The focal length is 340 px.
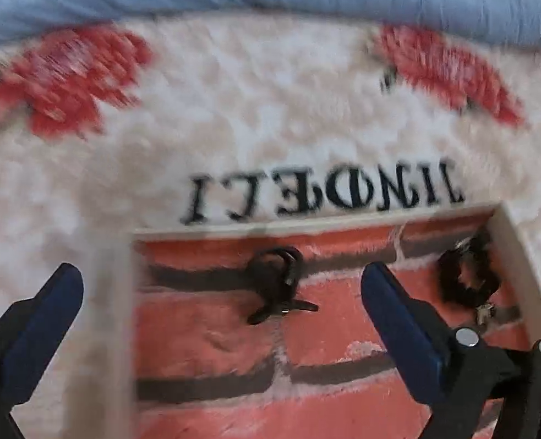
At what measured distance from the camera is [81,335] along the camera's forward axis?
0.20 m

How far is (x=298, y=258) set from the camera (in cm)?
21.9

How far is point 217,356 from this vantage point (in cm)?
20.9

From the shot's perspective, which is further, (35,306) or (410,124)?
(410,124)

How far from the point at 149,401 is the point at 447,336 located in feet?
0.59

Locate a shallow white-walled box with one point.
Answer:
[519,261]

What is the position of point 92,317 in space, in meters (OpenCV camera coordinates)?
(-0.121, 0.073, 0.209)

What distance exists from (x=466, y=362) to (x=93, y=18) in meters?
0.59

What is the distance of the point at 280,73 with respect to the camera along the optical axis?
388mm

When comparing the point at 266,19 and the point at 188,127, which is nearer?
the point at 188,127

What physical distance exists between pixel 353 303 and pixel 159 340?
137 mm

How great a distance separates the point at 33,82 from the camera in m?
0.34

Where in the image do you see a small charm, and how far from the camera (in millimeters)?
[467, 277], 261 millimeters

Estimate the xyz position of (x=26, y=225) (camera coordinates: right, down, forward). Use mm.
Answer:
(-204, 12, 235)

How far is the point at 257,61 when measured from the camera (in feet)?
1.31

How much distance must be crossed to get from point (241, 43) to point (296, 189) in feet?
0.84

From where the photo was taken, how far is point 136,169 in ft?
0.94

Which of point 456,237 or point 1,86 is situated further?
point 1,86

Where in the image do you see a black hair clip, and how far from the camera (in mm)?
(275,283), 213 mm

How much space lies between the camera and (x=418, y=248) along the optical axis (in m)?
0.27
